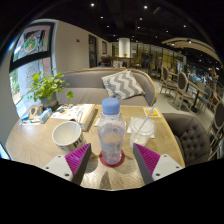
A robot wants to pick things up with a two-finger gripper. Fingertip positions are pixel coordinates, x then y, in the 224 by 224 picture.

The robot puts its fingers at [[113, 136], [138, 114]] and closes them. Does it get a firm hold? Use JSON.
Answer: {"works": false, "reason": "misses"}

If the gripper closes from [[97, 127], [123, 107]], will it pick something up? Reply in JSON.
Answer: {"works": true}

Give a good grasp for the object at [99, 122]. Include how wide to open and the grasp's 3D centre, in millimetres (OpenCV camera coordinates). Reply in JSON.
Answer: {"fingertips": [[95, 118], [126, 118]], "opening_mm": 59, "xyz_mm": [-3, 14, 163]}

